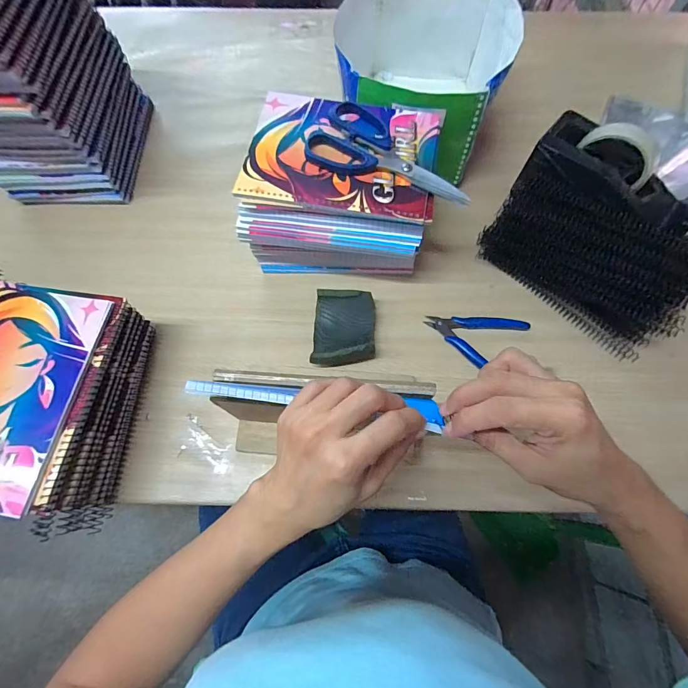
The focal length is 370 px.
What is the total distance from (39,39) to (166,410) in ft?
1.363

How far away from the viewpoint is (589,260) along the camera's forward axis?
45.2 centimetres

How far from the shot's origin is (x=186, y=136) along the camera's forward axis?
61.2 cm

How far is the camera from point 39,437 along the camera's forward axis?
0.324 m

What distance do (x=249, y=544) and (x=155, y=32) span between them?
0.844 meters

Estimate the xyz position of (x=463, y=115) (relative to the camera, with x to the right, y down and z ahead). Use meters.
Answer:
(0.142, -0.270, 0.439)

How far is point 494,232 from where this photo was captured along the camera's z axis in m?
0.493

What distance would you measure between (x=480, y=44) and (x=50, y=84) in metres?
0.572

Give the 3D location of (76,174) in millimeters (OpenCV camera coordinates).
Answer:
(-357, -227, 496)

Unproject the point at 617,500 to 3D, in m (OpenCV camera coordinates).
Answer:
(0.176, 0.100, 0.239)

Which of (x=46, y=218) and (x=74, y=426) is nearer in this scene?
(x=74, y=426)

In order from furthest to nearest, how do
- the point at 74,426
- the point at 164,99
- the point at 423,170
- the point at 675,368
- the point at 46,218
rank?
the point at 164,99
the point at 46,218
the point at 675,368
the point at 423,170
the point at 74,426

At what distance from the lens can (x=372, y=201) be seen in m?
0.375

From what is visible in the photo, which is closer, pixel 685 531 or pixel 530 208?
pixel 685 531

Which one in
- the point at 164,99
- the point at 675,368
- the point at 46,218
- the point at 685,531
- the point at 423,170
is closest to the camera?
the point at 685,531

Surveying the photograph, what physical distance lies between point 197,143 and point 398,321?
457 mm

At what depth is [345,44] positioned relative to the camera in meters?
0.579

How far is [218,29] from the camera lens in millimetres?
671

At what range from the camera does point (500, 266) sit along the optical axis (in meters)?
0.489

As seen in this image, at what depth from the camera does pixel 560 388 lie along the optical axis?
0.778 feet

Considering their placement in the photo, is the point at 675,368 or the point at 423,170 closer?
the point at 423,170

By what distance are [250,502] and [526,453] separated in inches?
7.67

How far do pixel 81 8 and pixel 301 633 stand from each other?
69.1 centimetres
